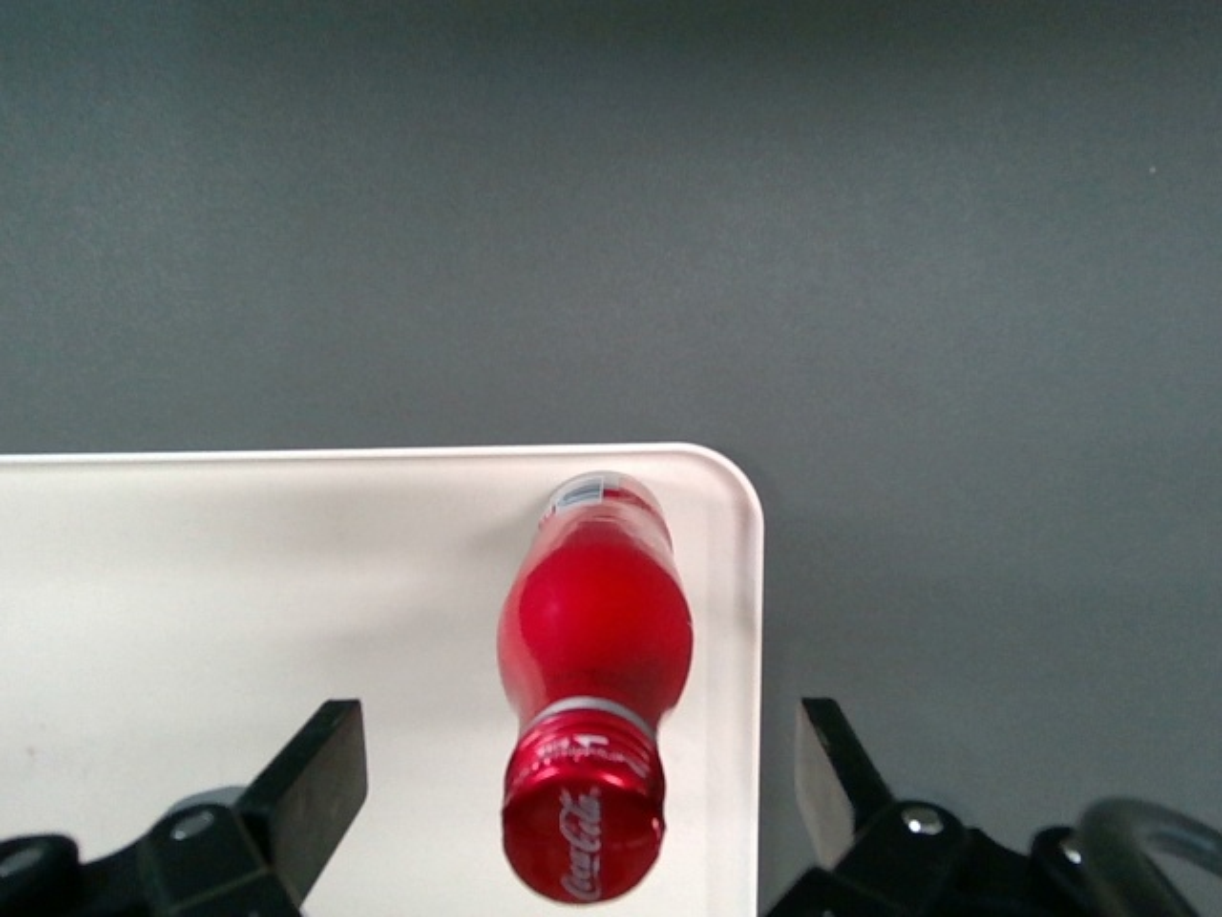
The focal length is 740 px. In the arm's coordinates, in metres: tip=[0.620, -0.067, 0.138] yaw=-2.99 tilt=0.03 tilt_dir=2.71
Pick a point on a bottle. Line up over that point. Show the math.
Bottle: at (594, 660)
Going straight down, the gripper lands at: (573, 712)
Offset right in the picture ~ 0.005 m
Offset up in the picture ~ 0.012 m
Picture right, in the arm's axes = (cos(yaw), sin(yaw)) = (cos(-2.99), sin(-2.99)) = (-0.989, -0.151)
Picture up, in the arm's axes = (-sin(yaw), cos(yaw)) = (0.151, -0.989)
Move = offset right * picture right + offset up * picture up = 0.005 * (-0.989, -0.151) + 0.012 * (0.151, -0.989) = (-0.003, -0.013) m
New position = tip + move = (0.620, -0.067) + (-0.003, -0.013) = (0.617, -0.080) m
Distance to move = sqrt((-0.003)**2 + (-0.013)**2) = 0.013 m
Lined up to begin with (within 0.02 m)? 0.013 < 0.02, so yes
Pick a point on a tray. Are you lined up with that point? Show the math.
Tray: at (231, 595)
Going straight down, the gripper lands at: (573, 712)
Offset right in the picture ~ -0.144 m
Offset up in the picture ~ -0.018 m, after correcting for the viewing angle (in raw pixels, the point is above the landing spot)
Picture right, in the arm's axes = (cos(yaw), sin(yaw)) = (cos(-2.99), sin(-2.99)) = (-0.989, -0.151)
Picture up, in the arm's axes = (-sin(yaw), cos(yaw)) = (0.151, -0.989)
Move = offset right * picture right + offset up * picture up = -0.144 * (-0.989, -0.151) + (-0.018) * (0.151, -0.989) = (0.140, 0.040) m
New position = tip + move = (0.620, -0.067) + (0.140, 0.040) = (0.760, -0.027) m
Distance to move = sqrt(0.140**2 + 0.040**2) = 0.146 m
Lined up (within 0.02 m)? 0.146 >= 0.02, so no
